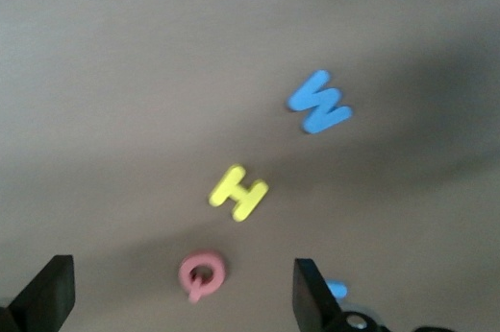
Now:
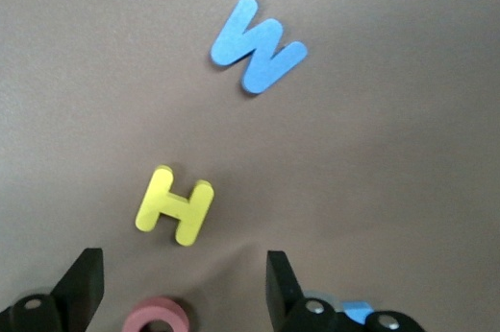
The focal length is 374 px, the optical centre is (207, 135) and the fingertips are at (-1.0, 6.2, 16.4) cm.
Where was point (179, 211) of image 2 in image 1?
[240, 197]
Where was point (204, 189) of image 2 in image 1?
[261, 186]
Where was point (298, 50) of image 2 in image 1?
[346, 112]
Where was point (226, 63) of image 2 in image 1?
[295, 110]
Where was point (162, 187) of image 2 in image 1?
[234, 180]
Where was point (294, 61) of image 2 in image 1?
[341, 118]
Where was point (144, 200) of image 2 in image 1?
[218, 185]
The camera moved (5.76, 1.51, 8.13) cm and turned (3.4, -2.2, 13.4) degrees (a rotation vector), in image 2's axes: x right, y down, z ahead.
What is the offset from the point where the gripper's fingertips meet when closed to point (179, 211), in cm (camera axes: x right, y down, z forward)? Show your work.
Same point in image 1: (240, 197)
Lens distortion: small
With the camera's turn undone = (240, 197) rotated by (-3.4, 2.2, -13.4) degrees = (271, 209)
Shift in x = 271 − 179 = 92 px
Pixels from centre = 271 − 207 = 64 px
Depth = (focal length × move right − pixels from centre × move ahead) ÷ shift = (374 × 5.76 − 64 × 8.13) ÷ 92 = (2154.24 − 520.32) ÷ 92 = 1633.92 ÷ 92 = 17.8 cm
Right of the camera = (x − centre x) × depth ÷ focal length = (179 − 207) × 17.8 ÷ 374 = -1.3 cm
Down from the camera = (y − centre y) × depth ÷ focal length = (211 − 135) × 17.8 ÷ 374 = 3.6 cm
Offset = (right, down, depth) − fingertips = (-1.3, 3.6, 17.8) − (-1.0, 6.2, 16.4) = (-0.3, -2.6, 1.4) cm
If I closed now, would that point be between the fingertips? no
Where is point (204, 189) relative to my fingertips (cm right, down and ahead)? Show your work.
Same point in image 1: (261, 186)
Lens distortion: small
With the camera's turn undone = (261, 186) rotated by (-3.4, 2.2, -13.4) degrees = (289, 193)
Shift in x = 289 − 204 = 85 px
Pixels from centre = 289 − 207 = 82 px
Depth = (focal length × move right − pixels from centre × move ahead) ÷ shift = (374 × 5.76 − 82 × 8.13) ÷ 85 = (2154.24 − 666.66) ÷ 85 = 1487.58 ÷ 85 = 17.5 cm
Right of the camera = (x − centre x) × depth ÷ focal length = (204 − 207) × 17.5 ÷ 374 = -0.1 cm
Down from the camera = (y − centre y) × depth ÷ focal length = (189 − 135) × 17.5 ÷ 374 = 2.5 cm
Offset = (right, down, depth) − fingertips = (-0.1, 2.5, 17.5) − (-1.0, 6.2, 16.4) = (0.9, -3.7, 1.1) cm
If I closed now, would that point be between the fingertips? no
